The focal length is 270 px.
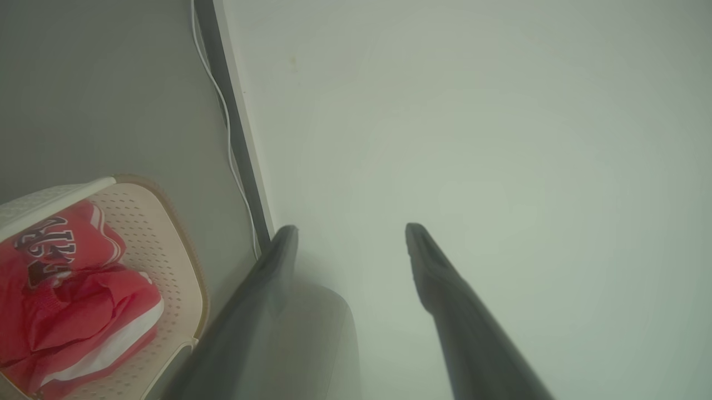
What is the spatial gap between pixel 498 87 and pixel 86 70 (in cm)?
73.0

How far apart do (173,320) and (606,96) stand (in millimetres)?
912

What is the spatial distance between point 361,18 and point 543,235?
2.229 feet

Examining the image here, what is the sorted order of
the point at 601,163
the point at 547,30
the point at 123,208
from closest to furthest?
the point at 123,208
the point at 547,30
the point at 601,163

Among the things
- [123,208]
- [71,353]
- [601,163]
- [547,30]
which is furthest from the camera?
[601,163]

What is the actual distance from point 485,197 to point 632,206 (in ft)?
1.092

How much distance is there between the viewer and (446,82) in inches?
22.61

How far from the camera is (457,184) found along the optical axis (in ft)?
2.233

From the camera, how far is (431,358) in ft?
3.375

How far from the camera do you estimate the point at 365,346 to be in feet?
3.518

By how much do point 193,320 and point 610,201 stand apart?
0.911 meters

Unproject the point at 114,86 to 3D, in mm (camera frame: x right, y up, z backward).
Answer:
(-409, 211, -425)

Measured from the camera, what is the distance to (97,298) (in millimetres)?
320

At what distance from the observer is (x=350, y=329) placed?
73.4cm

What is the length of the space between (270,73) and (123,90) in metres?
0.301

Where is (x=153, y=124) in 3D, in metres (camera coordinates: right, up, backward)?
(-0.395, 0.171, -0.501)

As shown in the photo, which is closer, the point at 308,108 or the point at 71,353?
the point at 71,353

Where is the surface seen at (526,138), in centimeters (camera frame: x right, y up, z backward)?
(37.2, 16.6, -59.5)

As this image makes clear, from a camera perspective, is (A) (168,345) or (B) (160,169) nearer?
(A) (168,345)

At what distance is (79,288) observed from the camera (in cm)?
31.9

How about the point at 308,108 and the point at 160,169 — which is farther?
the point at 308,108

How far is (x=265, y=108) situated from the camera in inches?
26.82

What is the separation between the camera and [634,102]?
51.5 centimetres
